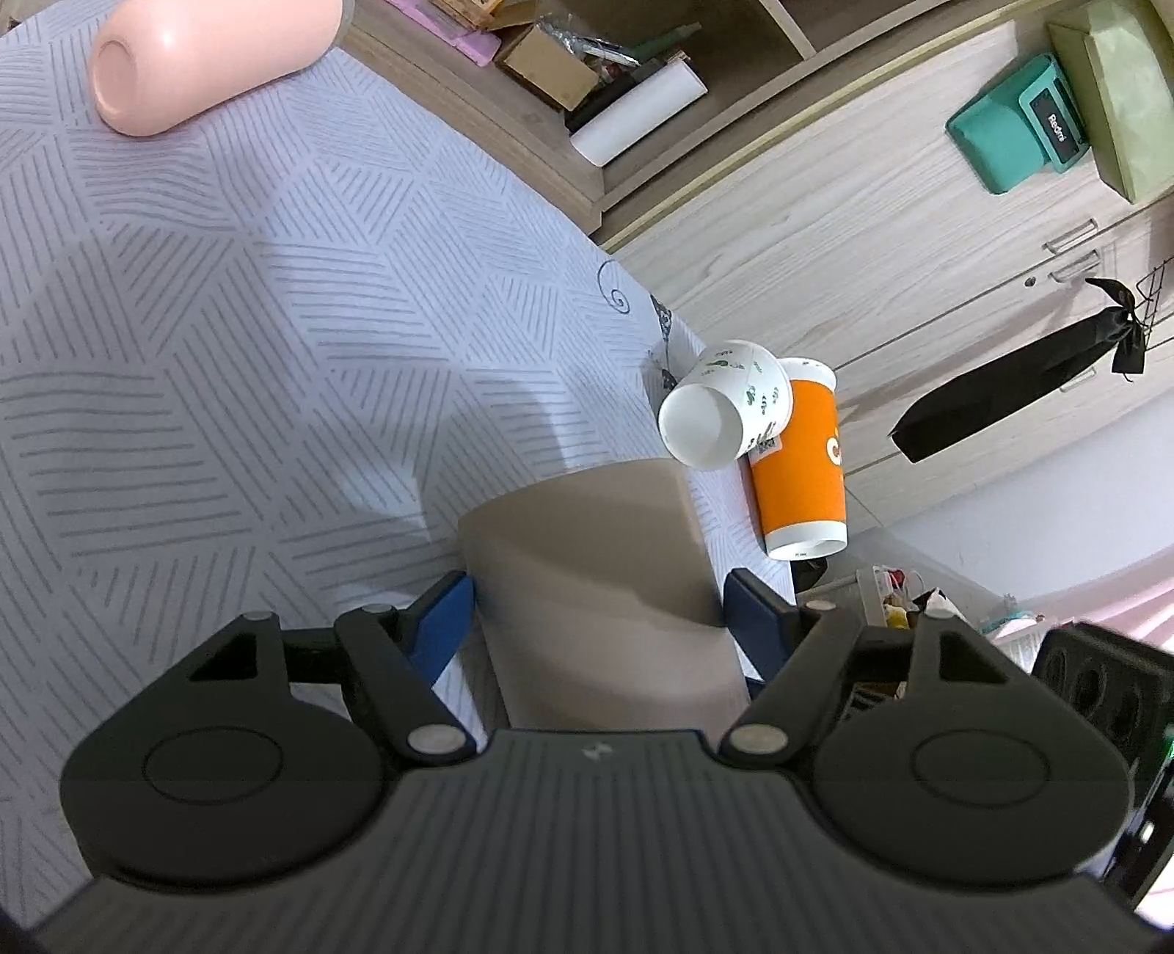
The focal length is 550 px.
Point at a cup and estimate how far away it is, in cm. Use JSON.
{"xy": [588, 588], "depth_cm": 12.9}
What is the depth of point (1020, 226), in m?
0.51
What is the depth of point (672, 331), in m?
0.38
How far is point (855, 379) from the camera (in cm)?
78.6
